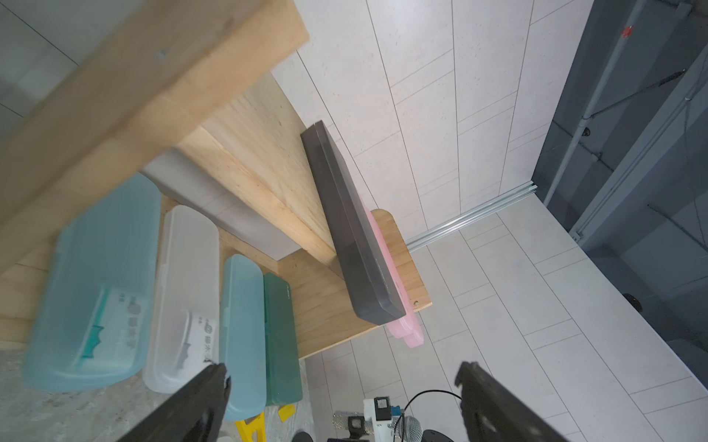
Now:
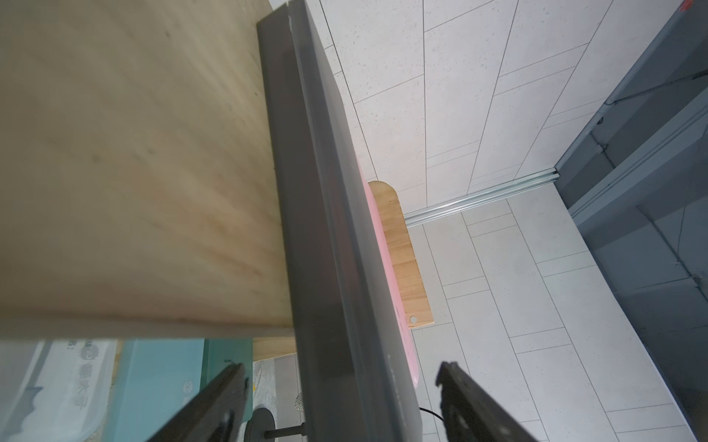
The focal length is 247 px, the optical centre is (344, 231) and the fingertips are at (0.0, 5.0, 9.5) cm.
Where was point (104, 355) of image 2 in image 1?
[214, 331]
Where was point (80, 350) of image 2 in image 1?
[204, 327]
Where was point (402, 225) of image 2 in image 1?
[400, 239]
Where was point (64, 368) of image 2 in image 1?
[198, 336]
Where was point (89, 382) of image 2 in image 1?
[209, 346]
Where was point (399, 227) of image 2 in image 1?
[398, 239]
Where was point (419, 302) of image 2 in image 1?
[419, 290]
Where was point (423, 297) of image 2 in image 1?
[421, 286]
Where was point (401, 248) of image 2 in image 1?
[401, 253]
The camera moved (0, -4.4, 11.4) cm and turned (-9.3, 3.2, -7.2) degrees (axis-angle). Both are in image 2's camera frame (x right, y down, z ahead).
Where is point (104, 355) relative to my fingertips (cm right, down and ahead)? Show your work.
Same point in image 1: (214, 331)
Lens distortion: small
Without the rotation = (214, 331) rotated by (9.3, -3.2, 7.2) degrees = (193, 272)
Disparity in x = 193 − 104 = 89 px
Pixels from centre = 193 − 344 = -151 px
Depth = (focal length × move right − pixels from centre × move ahead) / disparity = (247 × 0 − (-151) × 11.4) / 89 = (0 − (-1721.4)) / 89 = 1721.4 / 89 = 19.3 cm
Right of the camera ≈ -18.7 cm
Down from the camera ≈ 9.0 cm
From the fingertips = (right, down, depth) − fingertips = (-18.7, 9.0, 19.3) − (0.0, 5.0, 9.5) = (-18.7, 4.0, 9.8) cm
Would closing now pinch that exact spot? no
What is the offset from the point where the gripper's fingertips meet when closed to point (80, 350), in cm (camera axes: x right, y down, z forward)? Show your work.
Same point in image 1: (204, 327)
Lens distortion: small
Without the rotation = (204, 327) rotated by (9.3, -3.2, 7.2) degrees = (183, 267)
Disparity in x = 183 − 80 = 103 px
Pixels from centre = 183 − 344 = -161 px
Depth = (focal length × move right − pixels from centre × move ahead) / disparity = (247 × 0 − (-161) × 11.4) / 103 = (0 − (-1835.4)) / 103 = 1835.4 / 103 = 17.8 cm
Right of the camera ≈ -19.1 cm
Down from the camera ≈ 8.0 cm
From the fingertips = (right, down, depth) − fingertips = (-19.1, 8.0, 17.8) − (0.0, 5.0, 9.5) = (-19.1, 3.0, 8.3) cm
Would closing now pinch that exact spot? no
